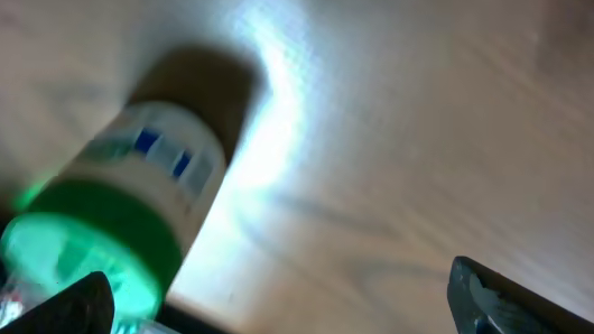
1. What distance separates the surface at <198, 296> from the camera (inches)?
about 11.9 in
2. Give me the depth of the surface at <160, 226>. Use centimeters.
about 13.7 cm
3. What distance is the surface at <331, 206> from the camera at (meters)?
about 0.209 m
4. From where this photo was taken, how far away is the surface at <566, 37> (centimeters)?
about 13.4 cm
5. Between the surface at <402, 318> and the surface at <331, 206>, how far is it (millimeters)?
about 119 mm
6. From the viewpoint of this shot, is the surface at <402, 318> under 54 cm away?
yep
